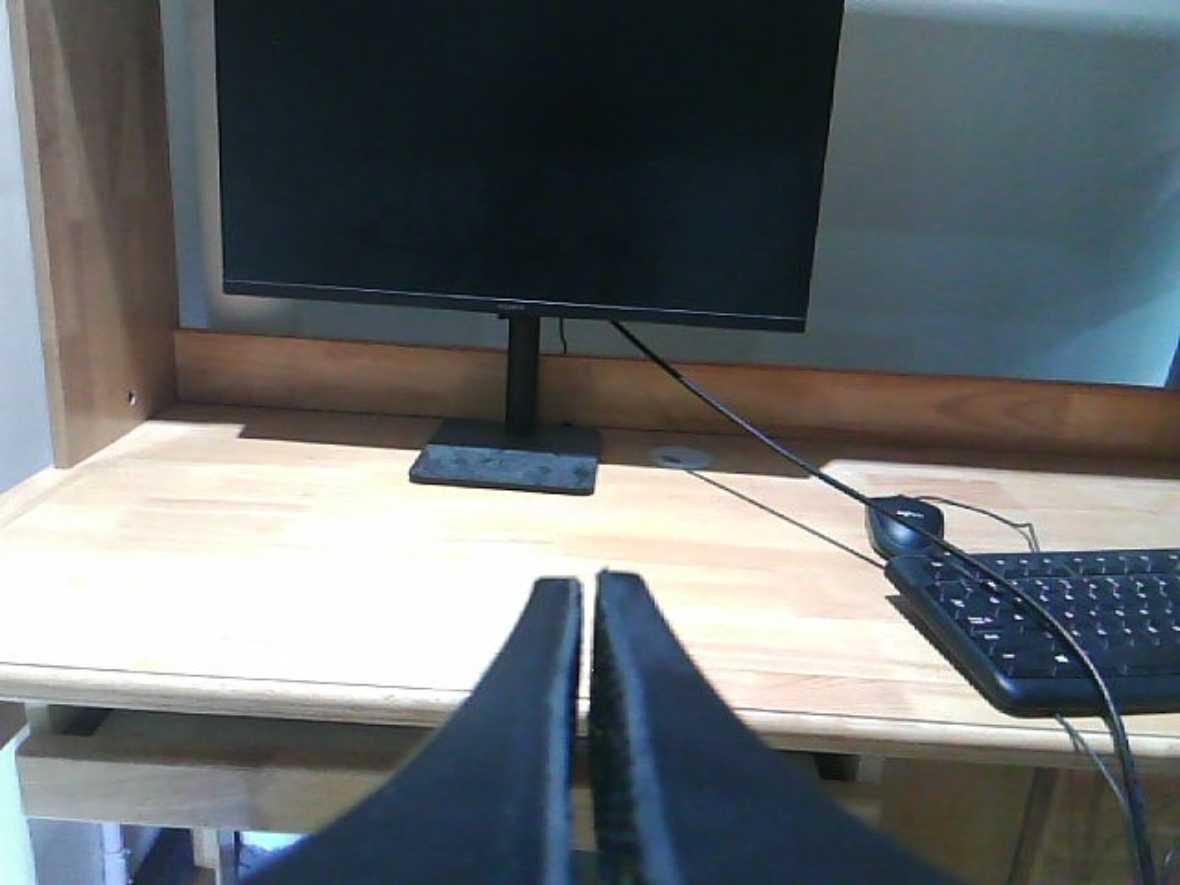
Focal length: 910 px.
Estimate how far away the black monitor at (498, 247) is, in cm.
81.9
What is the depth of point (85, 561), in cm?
64.7
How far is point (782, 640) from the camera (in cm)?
60.8
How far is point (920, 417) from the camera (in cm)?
102.2
